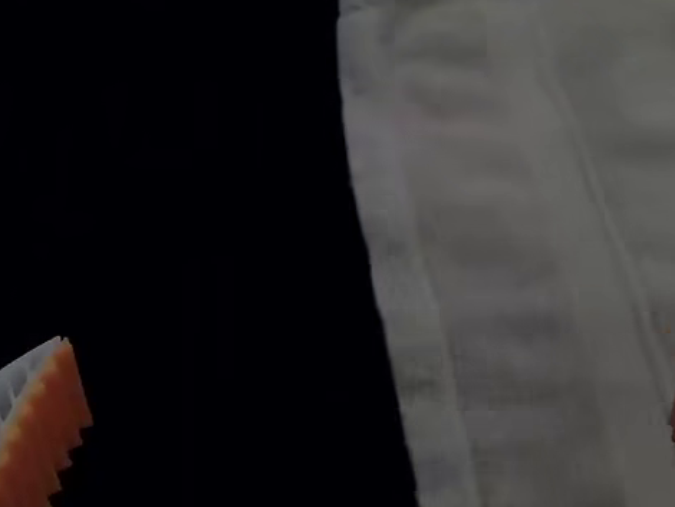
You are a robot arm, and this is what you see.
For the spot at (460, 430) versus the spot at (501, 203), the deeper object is the spot at (501, 203).
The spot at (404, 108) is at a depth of 0.297 metres.
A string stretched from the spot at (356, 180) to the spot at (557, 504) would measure 0.133 metres.
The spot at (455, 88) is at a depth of 0.301 metres.
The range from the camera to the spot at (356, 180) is 0.282 metres.
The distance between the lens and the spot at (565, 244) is 0.265 metres.
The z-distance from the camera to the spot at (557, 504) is 0.223 metres.
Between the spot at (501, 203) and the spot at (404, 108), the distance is 0.054 metres.
